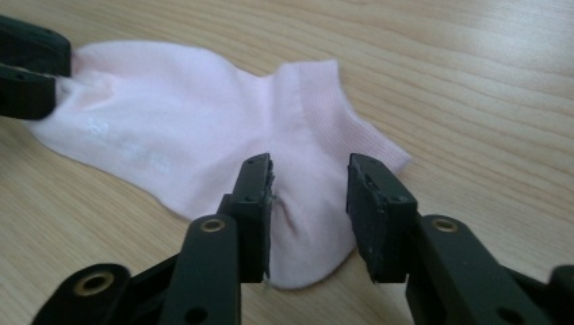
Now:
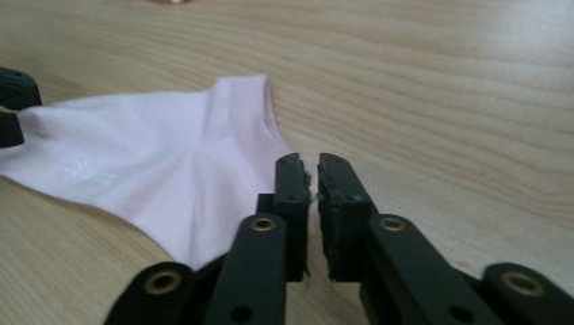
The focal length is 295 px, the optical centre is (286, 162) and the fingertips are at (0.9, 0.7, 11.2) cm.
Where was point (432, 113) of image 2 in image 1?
[497, 126]
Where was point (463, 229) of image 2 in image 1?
[544, 255]
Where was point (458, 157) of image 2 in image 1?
[530, 176]
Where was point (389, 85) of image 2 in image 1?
[447, 92]
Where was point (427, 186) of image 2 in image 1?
[499, 206]
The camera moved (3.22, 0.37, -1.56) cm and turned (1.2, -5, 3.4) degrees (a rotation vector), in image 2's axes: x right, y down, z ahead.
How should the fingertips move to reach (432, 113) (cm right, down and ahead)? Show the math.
In image 1: (497, 126)
Lens distortion: small
Corrected for the turn = (497, 126) rotated by (-1.2, 5, -3.4) degrees = (535, 116)
Shift in x = 535 − 432 = 103 px
Pixels from centre = 535 − 286 = 249 px
Depth = (focal length × move right − pixels from centre × move ahead) / shift = (295 × 3.22 − 249 × (-1.56)) / 103 = (949.9 − (-388.44)) / 103 = 1338.34 / 103 = 13.0 cm
Right of the camera = (x − centre x) × depth / focal length = (432 − 286) × 13.0 / 295 = 6.4 cm
Down from the camera = (y − centre y) × depth / focal length = (113 − 162) × 13.0 / 295 = -2.2 cm
Offset = (right, down, depth) − fingertips = (6.4, -2.2, 13.0) − (0.9, 0.7, 11.2) = (5.5, -2.9, 1.8) cm
Between the fingers? no
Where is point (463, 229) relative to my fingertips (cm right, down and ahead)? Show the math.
In image 1: (544, 255)
Lens distortion: small
Corrected for the turn = (544, 255) rotated by (-1.2, 5, -3.4) degrees = (601, 253)
Shift in x = 601 − 463 = 138 px
Pixels from centre = 601 − 286 = 315 px
Depth = (focal length × move right − pixels from centre × move ahead) / shift = (295 × 3.22 − 315 × (-1.56)) / 138 = (949.9 − (-491.4)) / 138 = 1441.3 / 138 = 10.4 cm
Right of the camera = (x − centre x) × depth / focal length = (463 − 286) × 10.4 / 295 = 6.2 cm
Down from the camera = (y − centre y) × depth / focal length = (229 − 162) × 10.4 / 295 = 2.4 cm
Offset = (right, down, depth) − fingertips = (6.2, 2.4, 10.4) − (0.9, 0.7, 11.2) = (5.3, 1.7, -0.8) cm
Between the fingers? no
